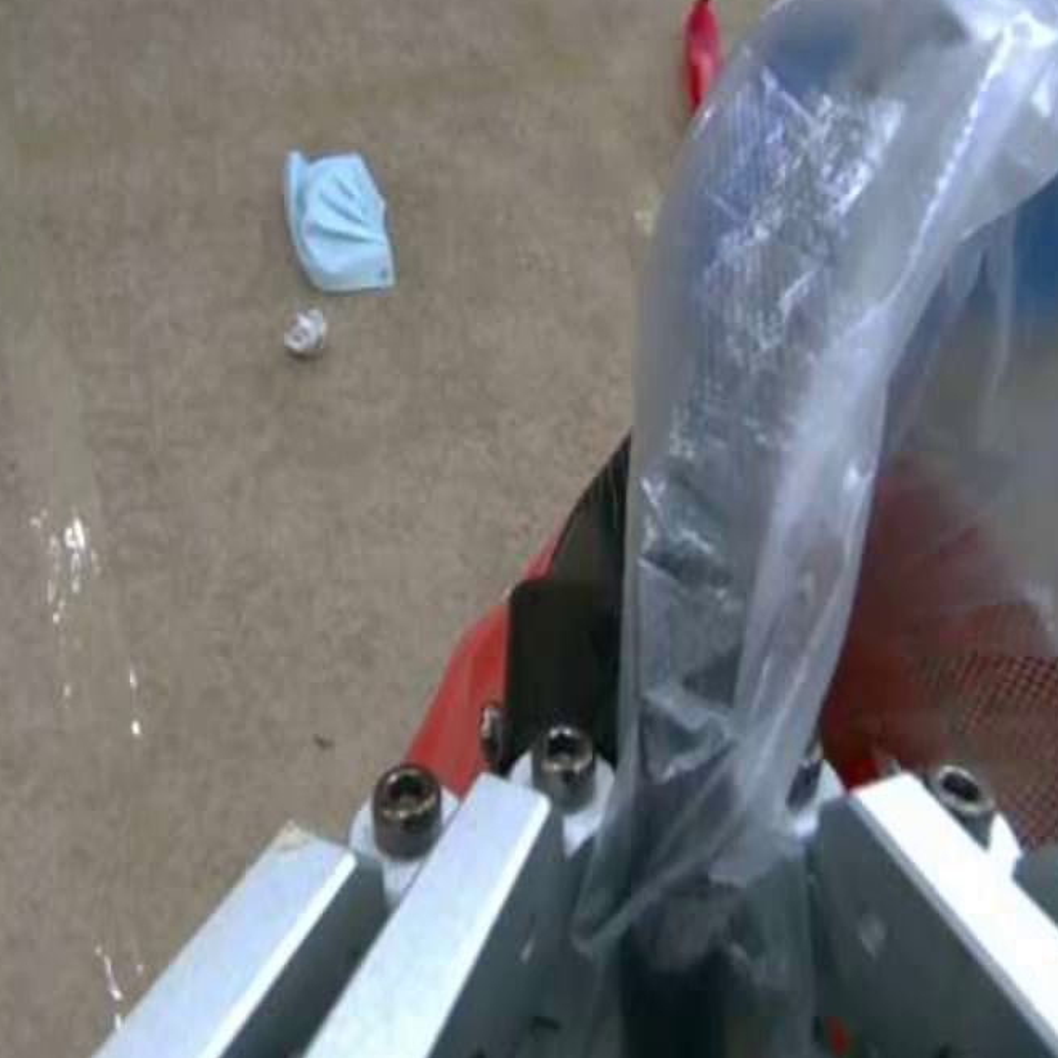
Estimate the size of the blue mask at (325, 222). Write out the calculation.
Real size ~ 8.2 cm
Edge pixels: (288, 228), (386, 213)
Size in the image = sqrt((386 - 288)**2 + (228 - 213)**2) = 99 px
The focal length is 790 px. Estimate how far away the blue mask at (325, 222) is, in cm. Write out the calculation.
Distance = focal length * real size / size in the image = 790 * 8.2 / 99 = 65.4 cm
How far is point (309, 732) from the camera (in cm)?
48.8
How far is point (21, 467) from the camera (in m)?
0.522
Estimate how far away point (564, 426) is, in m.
0.640
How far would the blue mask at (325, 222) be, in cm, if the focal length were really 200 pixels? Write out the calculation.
Distance = focal length * real size / size in the image = 200 * 8.2 / 99 = 16.6 cm
